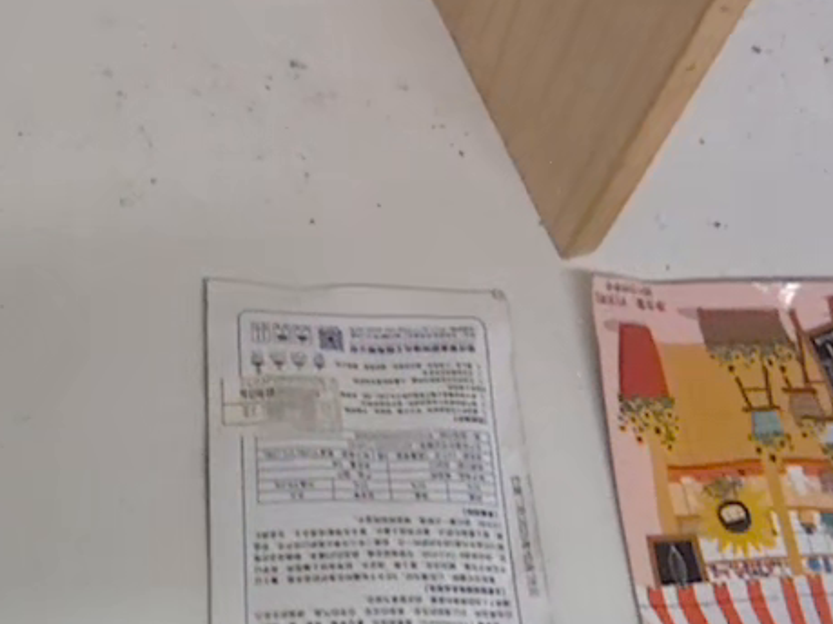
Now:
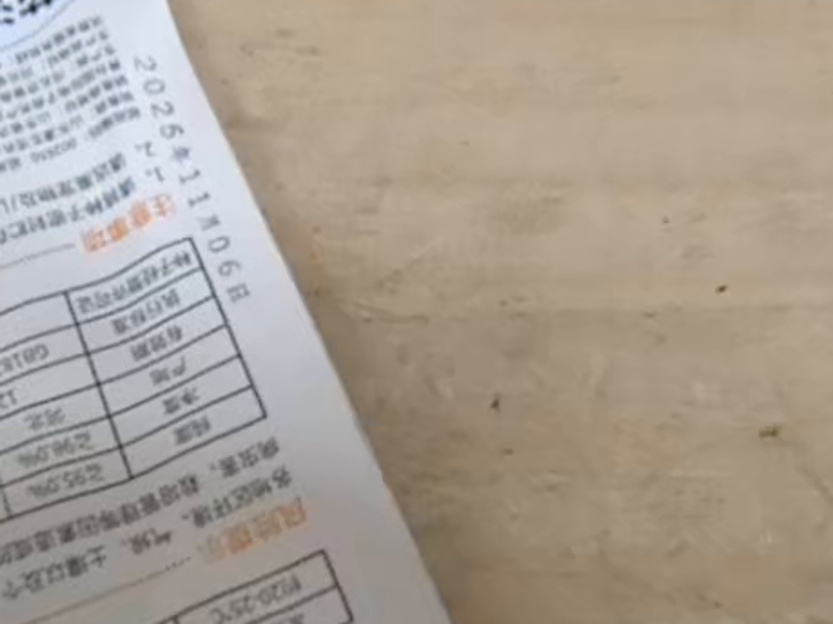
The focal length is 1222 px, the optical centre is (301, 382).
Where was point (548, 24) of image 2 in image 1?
out of view
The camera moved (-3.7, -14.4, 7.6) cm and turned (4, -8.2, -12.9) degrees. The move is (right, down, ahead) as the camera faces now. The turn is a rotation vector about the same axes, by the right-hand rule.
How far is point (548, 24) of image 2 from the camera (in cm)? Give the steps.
Match in image 1: out of view, so can't triangulate
Depth ≈ 19.1 cm
